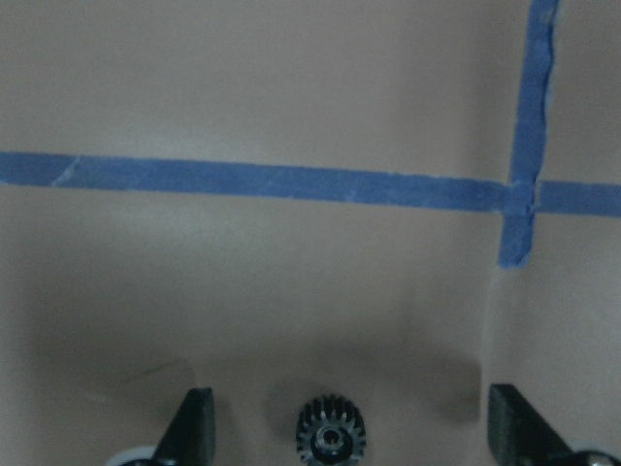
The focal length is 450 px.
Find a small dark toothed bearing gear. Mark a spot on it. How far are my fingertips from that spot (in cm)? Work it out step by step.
Where the fingertips would meet: pixel (348, 396), depth ≈ 16.0 cm
Small dark toothed bearing gear: pixel (331, 432), depth ≈ 14.3 cm
Ahead = object depth - fingertip depth = 14.3 - 16.0 = -1.7 cm
Right of the fingertips ≈ -0.7 cm
Down from the fingertips ≈ 0.6 cm
Total distance = √(ahead² + right² + down²) = √((-1.7)² + (-0.7)² + 0.6²) = 1.9 cm
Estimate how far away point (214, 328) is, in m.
0.145
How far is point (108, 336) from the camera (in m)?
0.146
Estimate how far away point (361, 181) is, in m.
0.139
